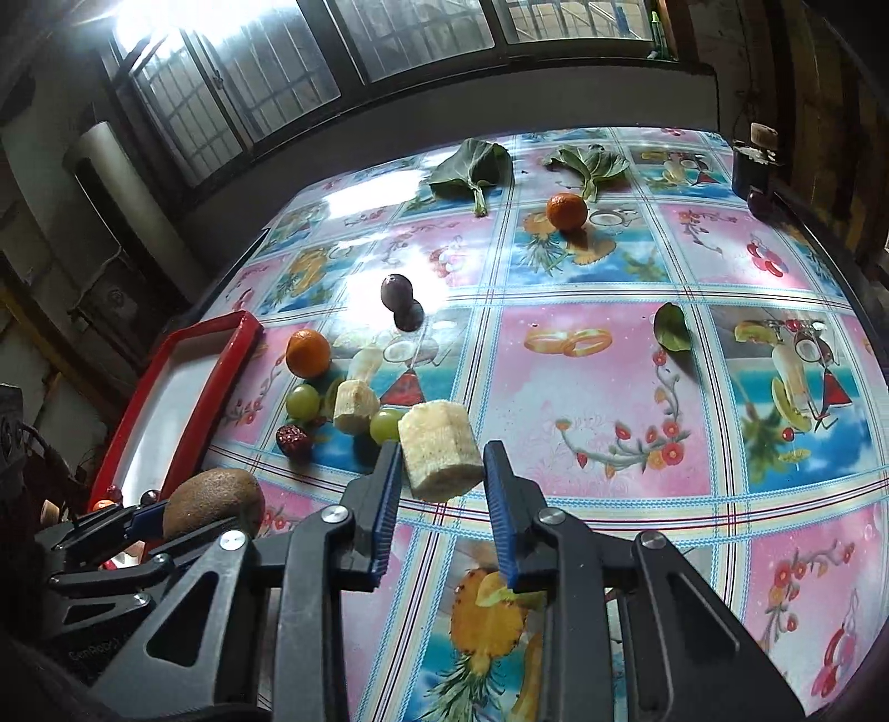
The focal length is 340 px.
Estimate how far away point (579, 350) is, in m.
0.189
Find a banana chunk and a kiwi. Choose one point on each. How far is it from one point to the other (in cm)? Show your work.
Banana chunk: pixel (443, 460), depth ≈ 10.5 cm
Kiwi: pixel (214, 495), depth ≈ 12.0 cm
Difference across the image ≈ 10.5 cm
Depth difference = 12.0 - 10.5 = 1.5 cm
Distance = sqrt(difference across the image^2 + depth difference^2) = sqrt(10.5^2 + 1.5^2) = 10.6 cm
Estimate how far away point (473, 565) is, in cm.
13.6
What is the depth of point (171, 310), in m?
1.402
